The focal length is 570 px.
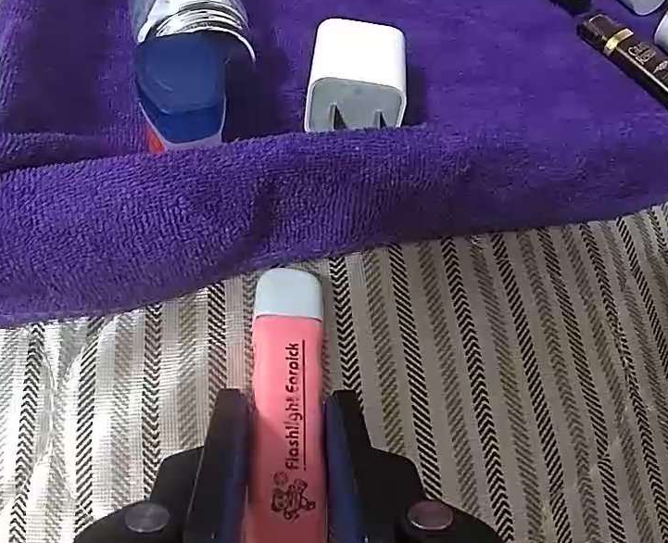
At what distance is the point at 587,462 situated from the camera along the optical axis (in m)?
0.130

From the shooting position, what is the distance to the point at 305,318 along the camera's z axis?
129 millimetres

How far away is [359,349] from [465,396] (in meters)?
0.029

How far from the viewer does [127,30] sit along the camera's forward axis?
184mm

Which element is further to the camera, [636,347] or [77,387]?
[636,347]

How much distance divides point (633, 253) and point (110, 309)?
6.15 inches

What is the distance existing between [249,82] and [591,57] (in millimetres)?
144

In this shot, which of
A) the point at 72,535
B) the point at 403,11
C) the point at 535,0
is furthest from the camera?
the point at 535,0

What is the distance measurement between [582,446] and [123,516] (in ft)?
0.363

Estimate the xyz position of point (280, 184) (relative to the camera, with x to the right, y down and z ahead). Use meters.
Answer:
(-0.012, -0.019, 0.123)

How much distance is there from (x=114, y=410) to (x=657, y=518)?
0.464ft

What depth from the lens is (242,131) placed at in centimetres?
16.5

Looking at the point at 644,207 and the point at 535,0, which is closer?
the point at 644,207

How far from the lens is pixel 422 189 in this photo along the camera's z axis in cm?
13.5

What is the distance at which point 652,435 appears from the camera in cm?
13.5

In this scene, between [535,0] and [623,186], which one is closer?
[623,186]

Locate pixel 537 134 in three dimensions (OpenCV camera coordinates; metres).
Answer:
(0.052, -0.034, 0.135)

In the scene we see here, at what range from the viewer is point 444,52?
0.648 feet

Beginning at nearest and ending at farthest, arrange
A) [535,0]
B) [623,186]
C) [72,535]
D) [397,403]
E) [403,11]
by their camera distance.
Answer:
[72,535], [397,403], [623,186], [403,11], [535,0]

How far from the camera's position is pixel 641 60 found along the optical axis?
0.662ft

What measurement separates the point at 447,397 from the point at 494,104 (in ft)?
0.346

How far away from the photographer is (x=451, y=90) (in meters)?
0.187

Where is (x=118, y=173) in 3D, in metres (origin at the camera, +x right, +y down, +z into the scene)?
(-0.045, -0.020, 0.112)
